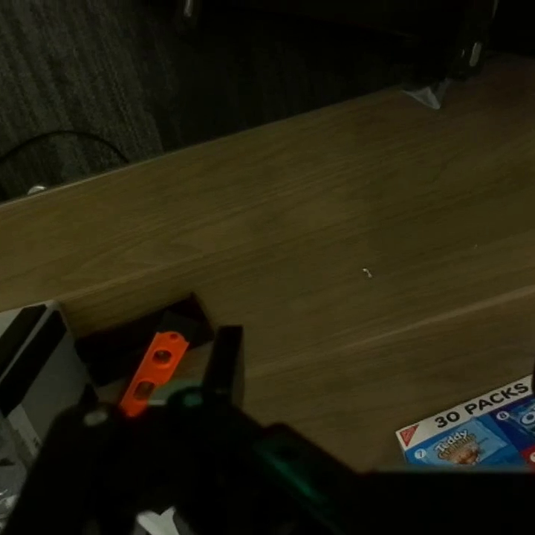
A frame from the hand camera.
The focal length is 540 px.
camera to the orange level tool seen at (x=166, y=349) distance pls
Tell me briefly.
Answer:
Maybe 63.6 cm.
